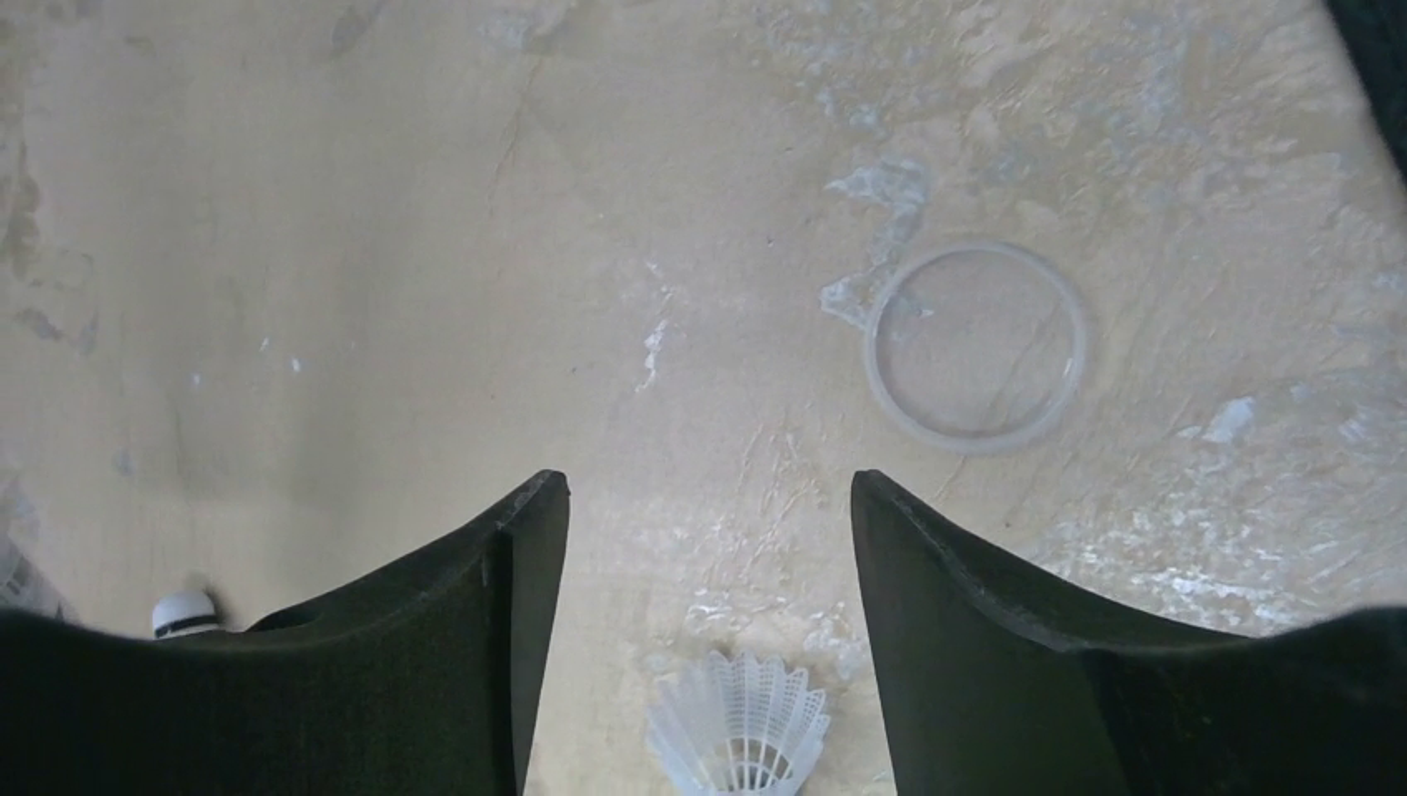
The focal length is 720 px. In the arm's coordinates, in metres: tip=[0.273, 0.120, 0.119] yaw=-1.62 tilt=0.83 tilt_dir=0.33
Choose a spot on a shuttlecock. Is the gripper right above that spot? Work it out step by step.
Shuttlecock: at (740, 722)
Spot straight below the gripper: (832, 412)
Offset right in the picture ~ -0.034 m
Offset up in the picture ~ -0.126 m
Picture right, in the arm's axes = (cos(yaw), sin(yaw)) = (cos(-1.62), sin(-1.62)) = (-0.049, -0.999)
Picture up, in the arm's axes = (-sin(yaw), cos(yaw)) = (0.999, -0.049)
Move = offset right * picture right + offset up * picture up = -0.034 * (-0.049, -0.999) + (-0.126) * (0.999, -0.049) = (-0.124, 0.040) m
Goal = tip + move = (0.273, 0.120) + (-0.124, 0.040) = (0.149, 0.160) m
Length of the move = sqrt((-0.124)**2 + 0.040**2) = 0.130 m
Lined up (within 0.02 m)? 0.130 >= 0.02, so no
